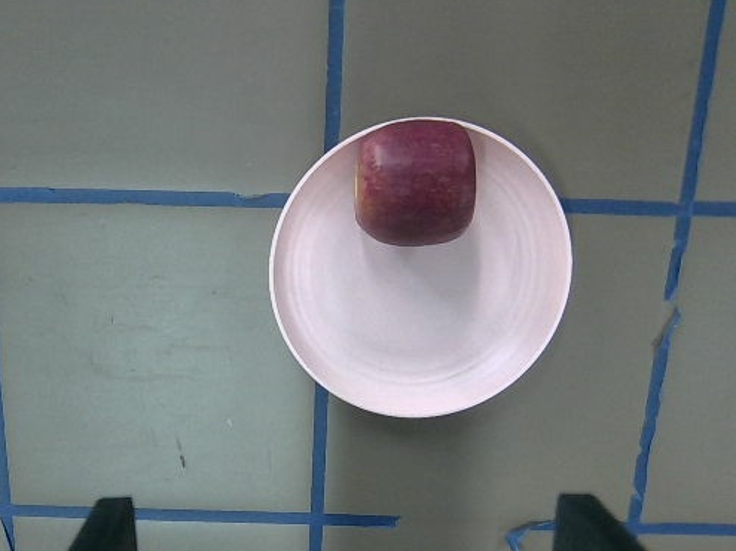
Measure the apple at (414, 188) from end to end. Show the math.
Actual size ≈ 7.1 cm
Edges: (414, 121), (414, 245)
Size in the image = 245 − 121 = 124 px
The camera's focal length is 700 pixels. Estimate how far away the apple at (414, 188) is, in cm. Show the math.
Depth = focal length × actual size ÷ size in the image = 700 × 7.1 ÷ 124 = 40.1 cm
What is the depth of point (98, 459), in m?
0.521
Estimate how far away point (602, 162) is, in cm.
46.0
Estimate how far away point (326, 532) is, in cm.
53.2
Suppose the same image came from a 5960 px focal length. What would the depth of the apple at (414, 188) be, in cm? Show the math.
Depth = focal length × actual size ÷ size in the image = 5960 × 7.1 ÷ 124 = 341.3 cm
